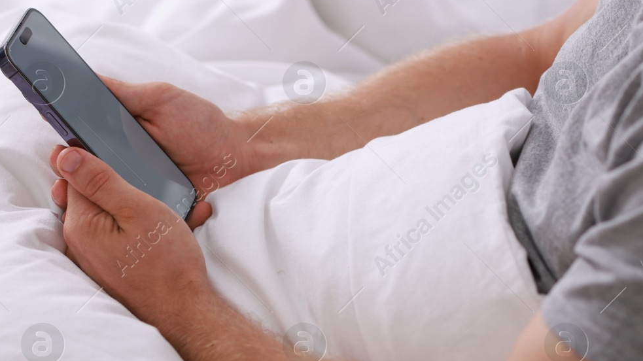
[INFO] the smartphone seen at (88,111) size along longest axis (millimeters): 145
